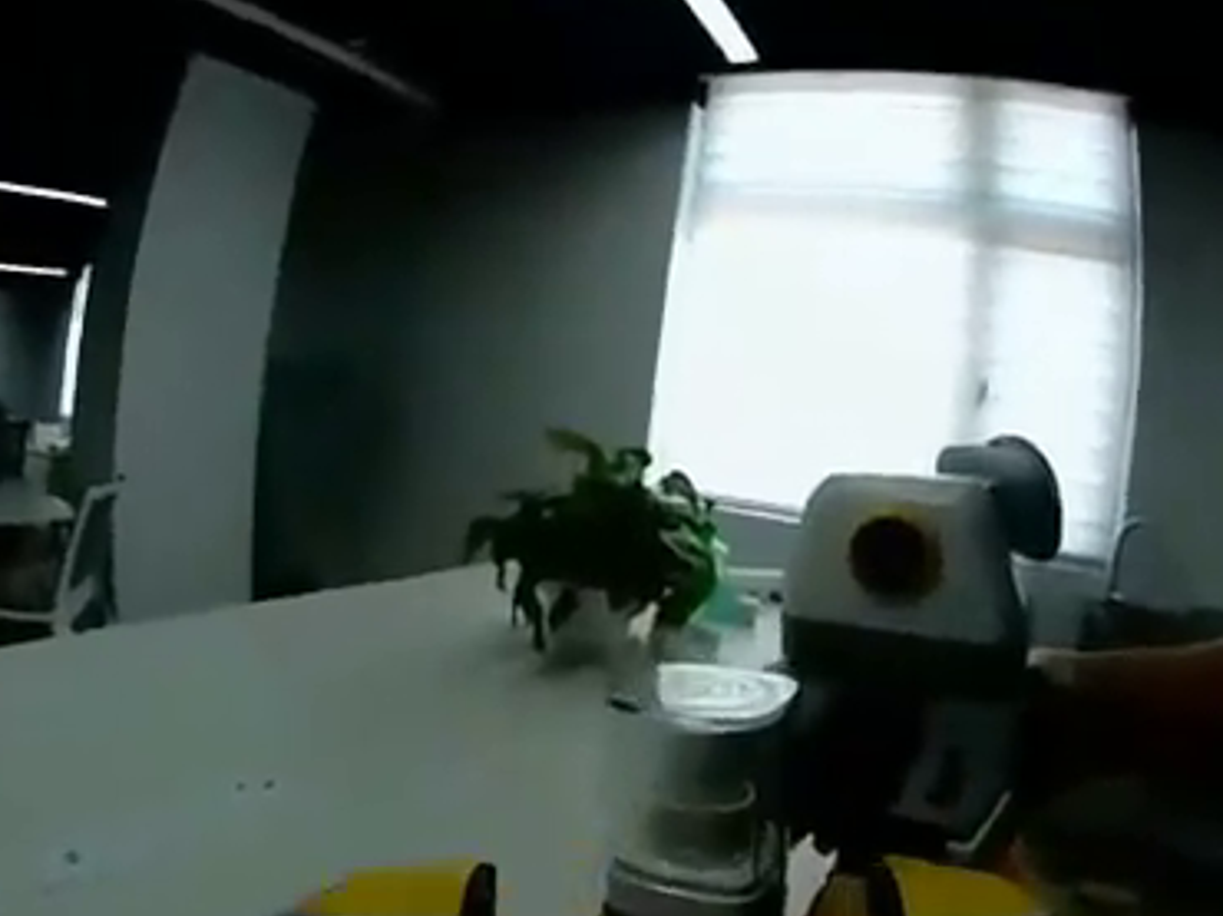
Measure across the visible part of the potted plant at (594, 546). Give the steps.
Real size: about 33.1 cm
Opposite edges: (529, 491), (682, 622)
Size in the image = sqrt((682 - 529)^2 + (622 - 491)^2) = 201 px
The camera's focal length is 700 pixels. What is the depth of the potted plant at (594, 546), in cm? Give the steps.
Distance = focal length * real size / size in the image = 700 * 33.1 / 201 = 115.3 cm
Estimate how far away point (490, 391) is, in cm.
292.7
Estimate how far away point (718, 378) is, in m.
2.634
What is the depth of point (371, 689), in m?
0.856
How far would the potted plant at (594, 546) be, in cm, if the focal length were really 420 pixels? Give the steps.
Distance = focal length * real size / size in the image = 420 * 33.1 / 201 = 69.2 cm
